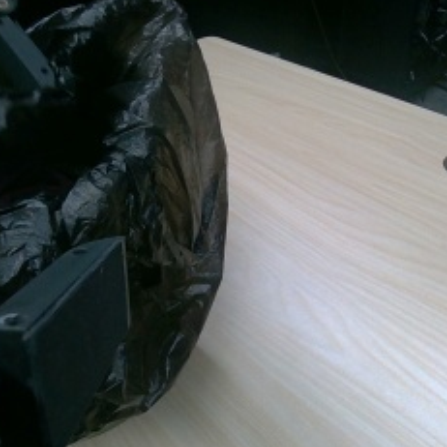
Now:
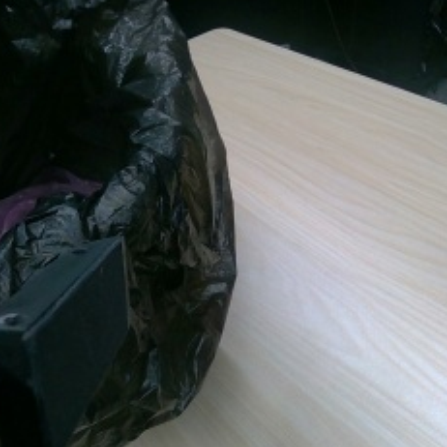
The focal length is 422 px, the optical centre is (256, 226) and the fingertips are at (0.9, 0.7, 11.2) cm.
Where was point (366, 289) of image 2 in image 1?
[349, 288]
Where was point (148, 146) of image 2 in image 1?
[119, 146]
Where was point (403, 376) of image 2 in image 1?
[384, 371]
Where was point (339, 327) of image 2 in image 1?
[322, 326]
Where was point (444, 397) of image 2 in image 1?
[423, 392]
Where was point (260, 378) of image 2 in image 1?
[243, 375]
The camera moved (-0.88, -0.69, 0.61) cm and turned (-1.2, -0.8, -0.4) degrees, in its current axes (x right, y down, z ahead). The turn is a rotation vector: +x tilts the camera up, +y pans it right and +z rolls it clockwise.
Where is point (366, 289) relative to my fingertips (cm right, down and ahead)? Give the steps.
In image 1: (349, 288)
Lens distortion: small, but the parallax is too slight for a reliable depth
Depth ~ 36.1 cm
Right of the camera = (x - centre x) * depth / focal length = (366 - 256) * 36.1 / 422 = 9.4 cm
Down from the camera = (y - centre y) * depth / focal length = (289 - 226) * 36.1 / 422 = 5.4 cm
From the fingertips = (right, down, depth) - fingertips = (9.4, 5.4, 36.1) - (0.9, 0.7, 11.2) = (8.5, 4.7, 24.9) cm
Between the fingers? no
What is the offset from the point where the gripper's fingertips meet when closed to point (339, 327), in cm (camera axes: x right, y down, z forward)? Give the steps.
In image 1: (322, 326)
Lens distortion: small
With the camera's turn undone = (322, 326) rotated by (1.2, 0.8, 0.4) degrees = (327, 317)
Shift in x = 327 - 339 = -12 px
Pixels from centre = 327 - 256 = 71 px
Depth = (focal length * move right - pixels from centre * move ahead) / shift = (422 * (-0.88) - 71 * 0.61) / (-12) = (-371.36 - 43.31) / (-12) = -414.67 / (-12) = 34.6 cm
Right of the camera = (x - centre x) * depth / focal length = (339 - 256) * 34.6 / 422 = 6.8 cm
Down from the camera = (y - centre y) * depth / focal length = (327 - 226) * 34.6 / 422 = 8.3 cm
From the fingertips = (right, down, depth) - fingertips = (6.8, 8.3, 34.6) - (0.9, 0.7, 11.2) = (5.9, 7.6, 23.4) cm
Between the fingers? no
